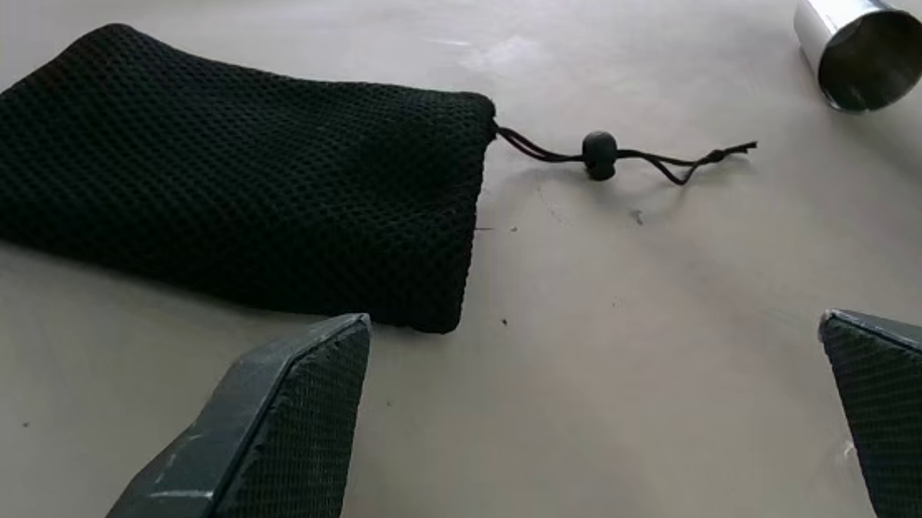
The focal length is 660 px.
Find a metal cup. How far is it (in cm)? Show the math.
Position in the image: (867, 49)
Endpoints: (795, 16), (914, 85)
Span in the image = √((914 - 795)² + (85 - 16)²) = 138 px
Real span ≈ 7.6 cm
Depth = focal length × real span / span in the image = 660 × 7.6 / 138 = 36.3 cm
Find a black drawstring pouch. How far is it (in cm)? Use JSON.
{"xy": [242, 185], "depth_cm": 17.3}
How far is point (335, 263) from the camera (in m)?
0.168
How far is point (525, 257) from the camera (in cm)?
21.2
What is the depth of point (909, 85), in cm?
35.7
